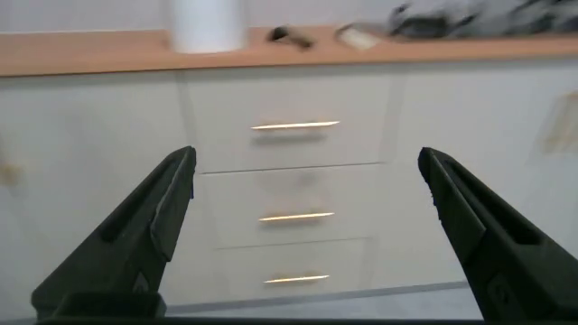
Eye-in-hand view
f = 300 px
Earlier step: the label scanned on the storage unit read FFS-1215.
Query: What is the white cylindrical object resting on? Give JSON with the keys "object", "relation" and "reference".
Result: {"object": "white cylindrical object", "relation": "on", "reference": "wooden countertop"}
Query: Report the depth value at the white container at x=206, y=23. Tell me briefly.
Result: The depth of the white container at x=206, y=23 is 50.9 centimetres.
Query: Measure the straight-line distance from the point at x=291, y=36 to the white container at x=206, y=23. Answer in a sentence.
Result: Measured in 3D, the distance from the point at x=291, y=36 to the white container at x=206, y=23 is 20.0 centimetres.
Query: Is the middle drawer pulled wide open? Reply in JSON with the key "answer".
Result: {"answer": "no"}
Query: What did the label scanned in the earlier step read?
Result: FFS-1215
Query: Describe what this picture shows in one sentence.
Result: Two black gripper fingers frame a view of white cabinets with gold-coloured handles under a wooden countertop holding a white object and some blurry dark items.
